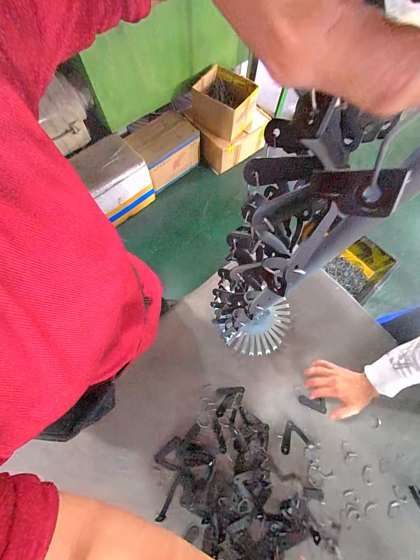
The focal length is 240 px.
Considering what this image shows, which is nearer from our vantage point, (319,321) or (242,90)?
(319,321)

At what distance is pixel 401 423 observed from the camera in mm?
601

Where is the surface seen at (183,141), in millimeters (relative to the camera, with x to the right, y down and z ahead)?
(-155, -805, 1368)

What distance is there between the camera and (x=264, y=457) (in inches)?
22.43

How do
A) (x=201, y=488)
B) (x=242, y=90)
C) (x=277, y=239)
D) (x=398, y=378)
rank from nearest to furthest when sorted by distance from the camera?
(x=277, y=239)
(x=398, y=378)
(x=201, y=488)
(x=242, y=90)

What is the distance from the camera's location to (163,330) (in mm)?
687

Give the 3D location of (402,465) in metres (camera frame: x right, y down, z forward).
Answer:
(0.474, 0.455, 0.581)

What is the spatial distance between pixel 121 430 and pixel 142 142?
1422 millimetres

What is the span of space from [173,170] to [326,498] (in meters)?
1.587

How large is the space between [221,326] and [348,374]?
0.323 m

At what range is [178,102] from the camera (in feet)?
4.603

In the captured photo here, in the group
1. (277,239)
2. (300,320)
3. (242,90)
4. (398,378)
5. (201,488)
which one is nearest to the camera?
(277,239)

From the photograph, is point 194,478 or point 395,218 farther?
point 395,218

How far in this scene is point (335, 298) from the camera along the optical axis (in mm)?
726

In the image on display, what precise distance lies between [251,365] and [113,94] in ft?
4.726

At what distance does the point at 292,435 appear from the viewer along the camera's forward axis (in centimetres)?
59.7

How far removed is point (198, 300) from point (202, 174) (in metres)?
1.134

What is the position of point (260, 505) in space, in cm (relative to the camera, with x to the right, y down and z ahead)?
(11.7, 52.0, 54.4)

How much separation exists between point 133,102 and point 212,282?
120.7 centimetres

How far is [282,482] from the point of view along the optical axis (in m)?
0.559

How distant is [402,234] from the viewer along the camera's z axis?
1514 millimetres

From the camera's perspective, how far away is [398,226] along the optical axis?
151.6 cm
